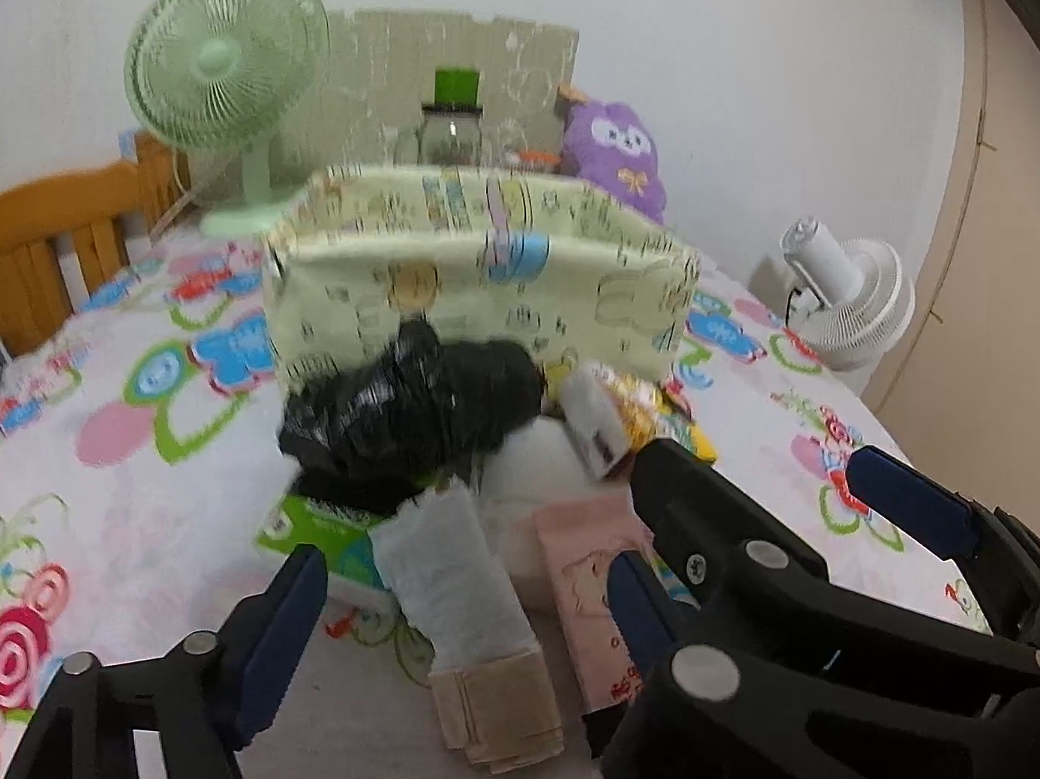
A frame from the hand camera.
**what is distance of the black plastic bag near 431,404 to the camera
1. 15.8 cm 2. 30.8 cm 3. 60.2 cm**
1

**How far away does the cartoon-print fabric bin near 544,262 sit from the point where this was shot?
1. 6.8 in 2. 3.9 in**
1

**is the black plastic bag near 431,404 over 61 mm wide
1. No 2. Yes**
1

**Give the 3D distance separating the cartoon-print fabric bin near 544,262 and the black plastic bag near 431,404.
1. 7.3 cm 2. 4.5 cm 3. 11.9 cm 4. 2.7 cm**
1

